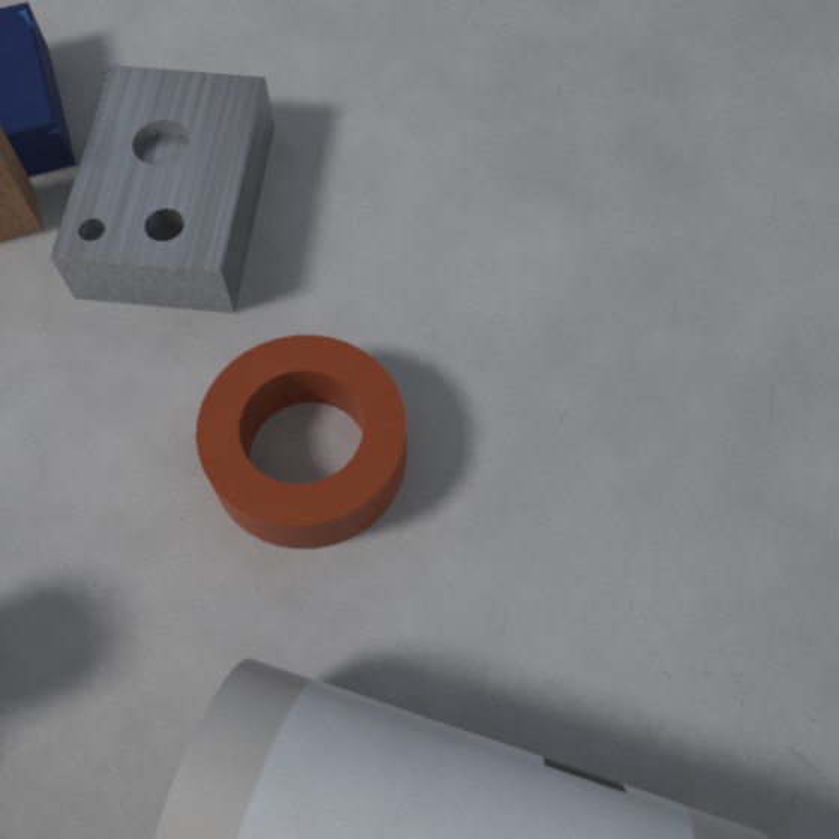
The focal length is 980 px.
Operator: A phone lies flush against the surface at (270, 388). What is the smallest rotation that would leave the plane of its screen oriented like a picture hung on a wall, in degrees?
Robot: 1
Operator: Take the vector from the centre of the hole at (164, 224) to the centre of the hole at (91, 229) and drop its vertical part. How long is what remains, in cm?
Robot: 2.0
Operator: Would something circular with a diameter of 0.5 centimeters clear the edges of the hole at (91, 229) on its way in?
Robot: yes
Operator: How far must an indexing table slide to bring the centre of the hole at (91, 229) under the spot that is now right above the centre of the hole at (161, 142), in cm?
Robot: 3.5
